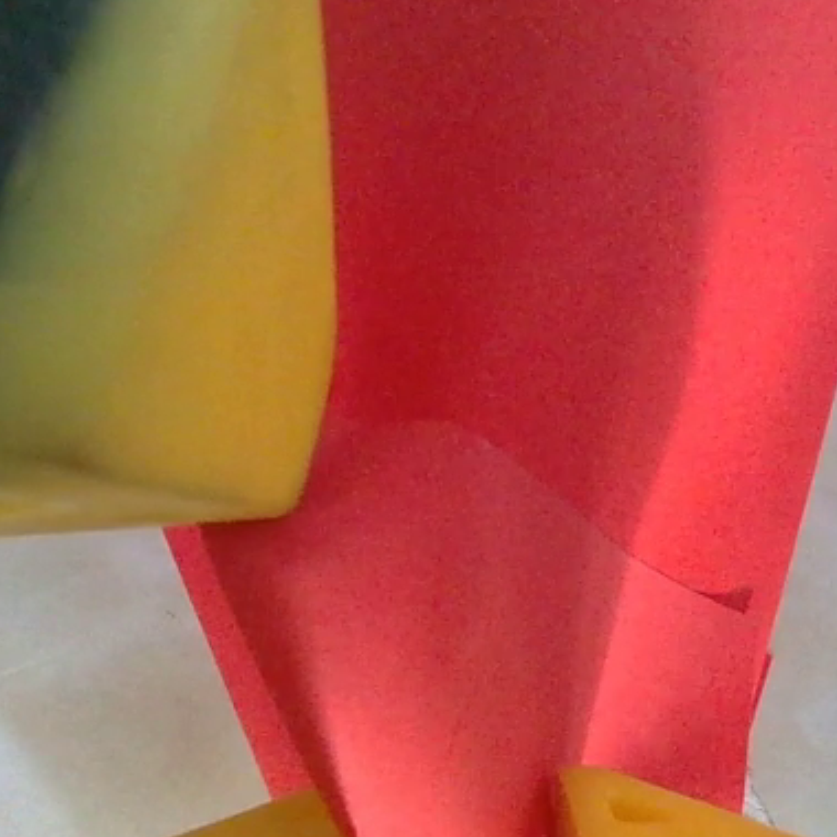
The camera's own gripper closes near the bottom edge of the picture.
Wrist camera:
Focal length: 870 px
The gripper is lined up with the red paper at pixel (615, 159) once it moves 19 millimetres to the right and 60 millimetres up.
